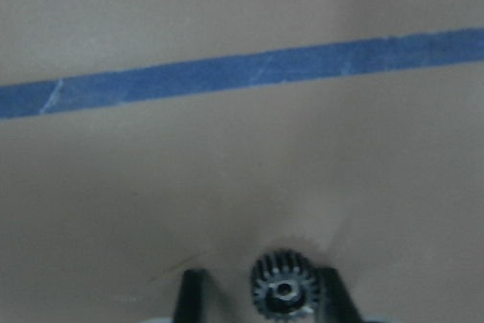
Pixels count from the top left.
Find the true width of the small black gear. Give it in mm. 22 mm
Camera-to-small black gear range? Give it in mm. 149 mm
